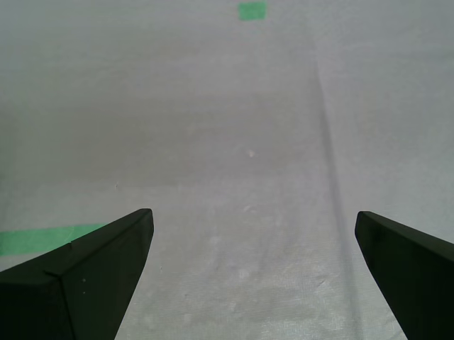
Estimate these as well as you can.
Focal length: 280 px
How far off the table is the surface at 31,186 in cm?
0.0
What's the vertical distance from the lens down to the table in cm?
23.6
